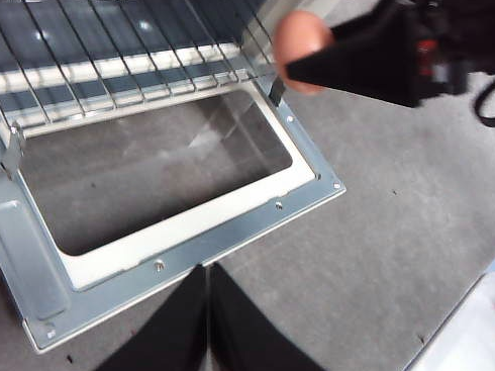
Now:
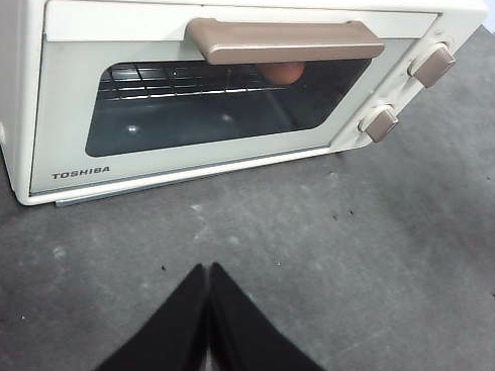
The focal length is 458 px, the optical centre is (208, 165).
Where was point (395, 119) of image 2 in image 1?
hidden
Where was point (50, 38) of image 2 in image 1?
out of view
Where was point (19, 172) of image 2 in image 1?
out of view
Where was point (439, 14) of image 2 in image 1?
out of view
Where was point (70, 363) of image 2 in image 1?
[2, 287]
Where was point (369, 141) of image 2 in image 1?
hidden
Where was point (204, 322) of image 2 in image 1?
on the gripper
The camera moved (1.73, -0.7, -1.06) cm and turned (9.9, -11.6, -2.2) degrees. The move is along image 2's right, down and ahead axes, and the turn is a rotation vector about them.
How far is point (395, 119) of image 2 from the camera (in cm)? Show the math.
Same point in image 1: hidden, so can't triangulate
Depth ≈ 43.6 cm
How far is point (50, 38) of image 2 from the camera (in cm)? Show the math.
Same point in image 1: out of view, so can't triangulate
Depth ≈ 22.0 cm
